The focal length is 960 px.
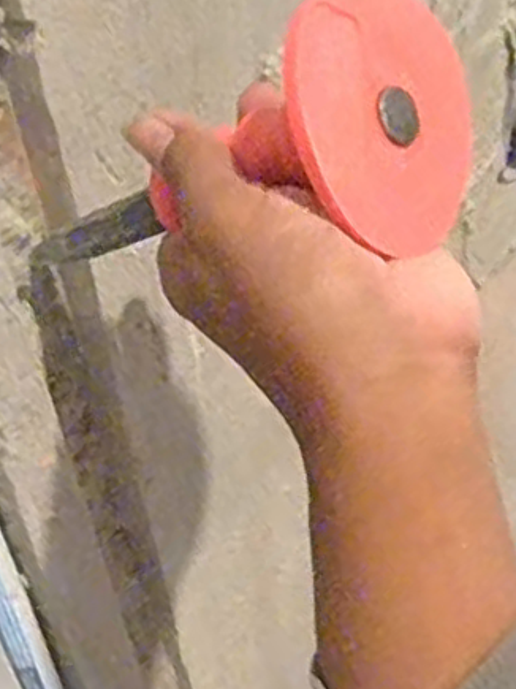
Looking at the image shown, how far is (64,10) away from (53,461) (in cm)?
19.7

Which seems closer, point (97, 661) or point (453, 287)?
point (453, 287)

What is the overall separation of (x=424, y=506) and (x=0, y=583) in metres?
0.275

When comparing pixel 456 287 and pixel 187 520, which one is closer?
pixel 456 287

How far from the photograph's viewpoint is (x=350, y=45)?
256mm

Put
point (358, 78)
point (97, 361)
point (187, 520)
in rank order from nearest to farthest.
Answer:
point (358, 78) < point (97, 361) < point (187, 520)

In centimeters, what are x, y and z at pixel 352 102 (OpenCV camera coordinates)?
(2.5, -6.4, 25.3)

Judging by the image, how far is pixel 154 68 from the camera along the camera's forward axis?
0.388 metres

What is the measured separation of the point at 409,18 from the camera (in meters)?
0.272

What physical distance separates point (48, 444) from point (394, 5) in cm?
25.1

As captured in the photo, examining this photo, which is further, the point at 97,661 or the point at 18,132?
the point at 97,661

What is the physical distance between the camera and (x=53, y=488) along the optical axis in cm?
44.7

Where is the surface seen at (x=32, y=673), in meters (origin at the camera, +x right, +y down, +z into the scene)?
(-0.116, 0.170, 0.505)

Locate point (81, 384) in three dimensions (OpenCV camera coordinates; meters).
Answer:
(-0.084, 0.019, 0.461)

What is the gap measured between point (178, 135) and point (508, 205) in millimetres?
477

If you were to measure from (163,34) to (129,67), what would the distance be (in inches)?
0.86

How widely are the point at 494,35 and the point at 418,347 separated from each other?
41.7cm

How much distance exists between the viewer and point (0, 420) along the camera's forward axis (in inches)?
15.82

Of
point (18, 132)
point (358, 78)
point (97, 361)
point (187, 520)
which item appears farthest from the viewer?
point (187, 520)

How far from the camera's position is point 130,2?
367 mm

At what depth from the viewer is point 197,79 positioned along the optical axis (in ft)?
1.338

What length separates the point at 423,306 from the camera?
9.95 inches

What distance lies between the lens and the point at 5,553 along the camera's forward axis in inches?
18.01
